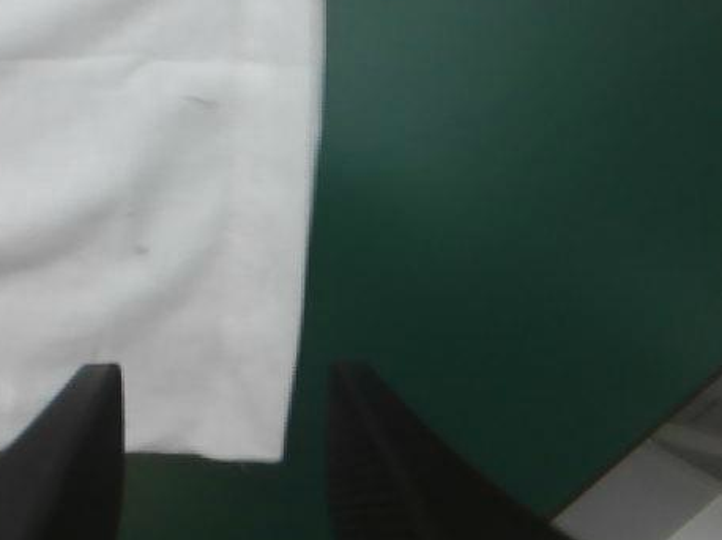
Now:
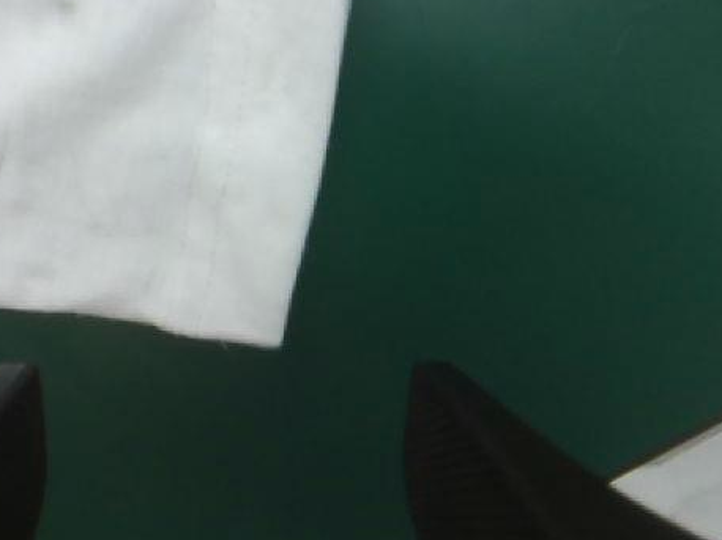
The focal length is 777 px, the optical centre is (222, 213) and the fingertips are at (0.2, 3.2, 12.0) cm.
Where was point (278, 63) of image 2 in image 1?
[269, 276]
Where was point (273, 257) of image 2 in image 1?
[272, 399]
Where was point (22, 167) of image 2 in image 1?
[111, 353]
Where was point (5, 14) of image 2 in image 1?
[106, 259]
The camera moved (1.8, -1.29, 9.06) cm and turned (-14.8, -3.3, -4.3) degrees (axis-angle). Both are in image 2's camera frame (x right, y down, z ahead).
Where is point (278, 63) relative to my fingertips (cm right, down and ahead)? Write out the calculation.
Same point in image 1: (269, 276)
Lens distortion: small
Without the rotation = (269, 276) rotated by (14.8, 3.3, 4.3) degrees = (318, 79)
Shift in x = 318 - 278 = 40 px
Pixels from centre = 318 - 222 = 96 px
Depth = (focal length * move right - pixels from centre * move ahead) / shift = (777 * 1.8 - 96 * 9.06) / 40 = (1398.6 - 869.76) / 40 = 528.84 / 40 = 13.2 cm
Right of the camera = (x - centre x) * depth / focal length = (278 - 222) * 13.2 / 777 = 1.0 cm
Down from the camera = (y - centre y) * depth / focal length = (63 - 213) * 13.2 / 777 = -2.5 cm
From the fingertips = (right, down, depth) - fingertips = (1.0, -2.5, 13.2) - (0.2, 3.2, 12.0) = (0.8, -5.7, 1.2) cm
Between the fingers? no
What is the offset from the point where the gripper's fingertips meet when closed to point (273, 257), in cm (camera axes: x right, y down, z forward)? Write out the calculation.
Same point in image 1: (272, 399)
Lens distortion: small
Without the rotation = (272, 399) rotated by (14.8, 3.3, 4.3) degrees = (309, 200)
Shift in y = 200 - 257 = -57 px
Pixels from centre = 200 - 213 = -13 px
Depth = (focal length * move down - pixels from centre * move ahead) / shift = (777 * (-1.29) - (-13) * 9.06) / (-57) = (-1002.33 - (-117.78)) / (-57) = -884.55 / (-57) = 15.5 cm
Right of the camera = (x - centre x) * depth / focal length = (273 - 222) * 15.5 / 777 = 1.0 cm
Down from the camera = (y - centre y) * depth / focal length = (257 - 213) * 15.5 / 777 = 0.9 cm
From the fingertips = (right, down, depth) - fingertips = (1.0, 0.9, 15.5) - (0.2, 3.2, 12.0) = (0.8, -2.3, 3.5) cm
Between the fingers? no
